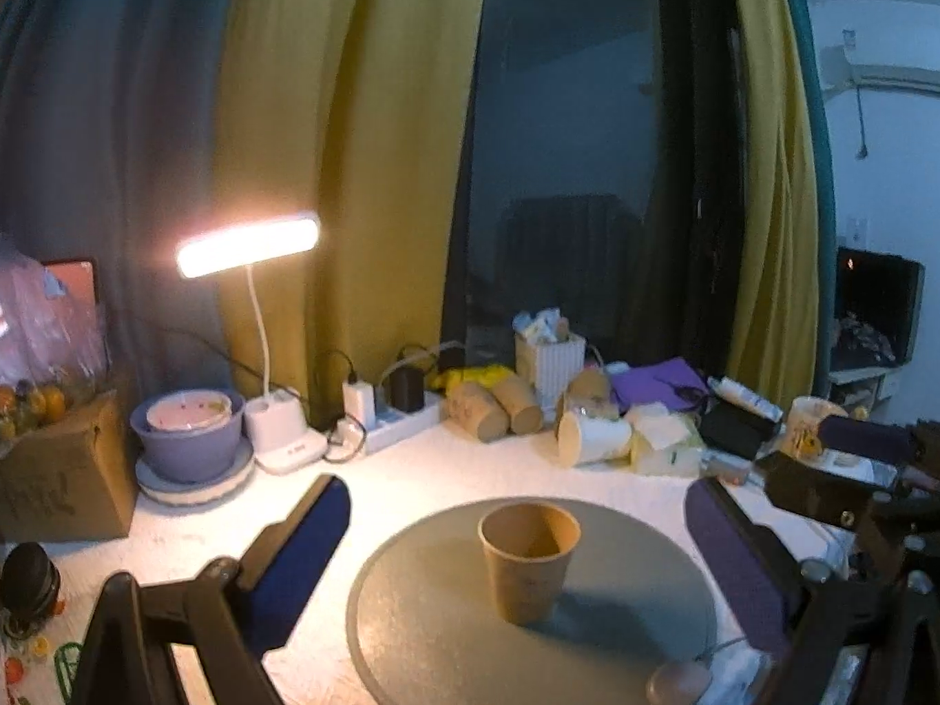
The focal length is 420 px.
[request] which way does the plate at 193,408 need to move to get to the white paper cup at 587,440? left or right? Answer in JSON.
[reply] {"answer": "right"}
[request] Keeping the white basket at 549,368 where it is, which way must the plate at 193,408 be moved to reach it, right or left? Answer in JSON.
[reply] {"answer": "right"}
[request] Moving the desk lamp horizontally to reach the white basket at 549,368: right or left? Answer in JSON.
[reply] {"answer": "right"}
[request] Is the white paper cup narrower than 4 cm or not? Answer in JSON.
[reply] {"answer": false}
[request] If the robot picked up the white basket at 549,368 and set it down at the plate at 193,408, would the object move farther from the camera or closer to the camera? Answer in JSON.
[reply] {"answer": "closer"}
